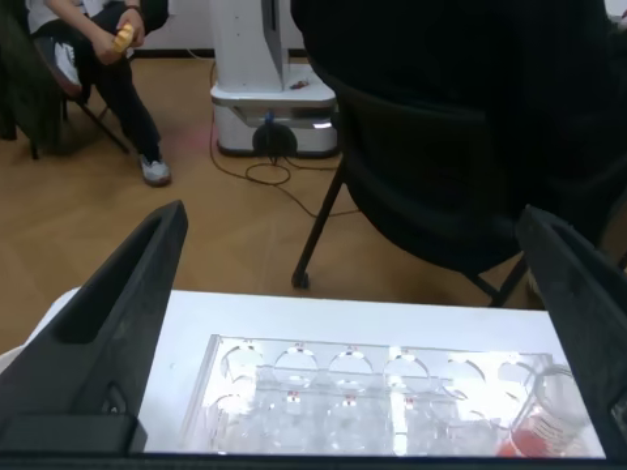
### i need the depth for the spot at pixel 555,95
I'd say 54.2 centimetres.

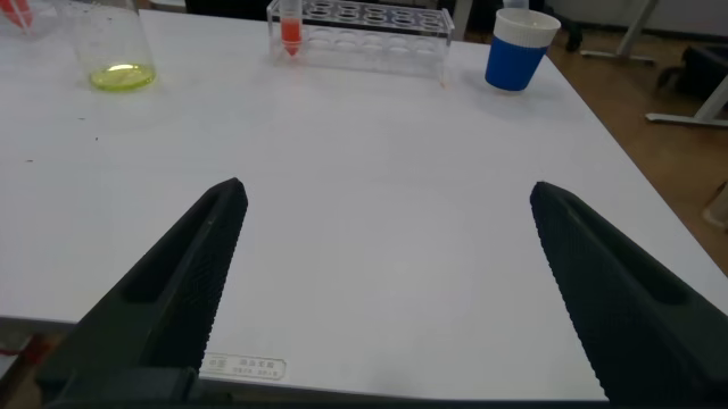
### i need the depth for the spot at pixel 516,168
I'd say 38.1 centimetres.

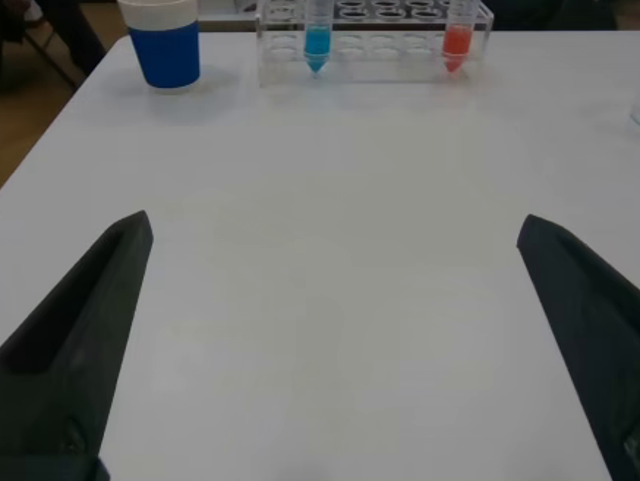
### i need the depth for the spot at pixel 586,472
I'd say 22.2 centimetres.

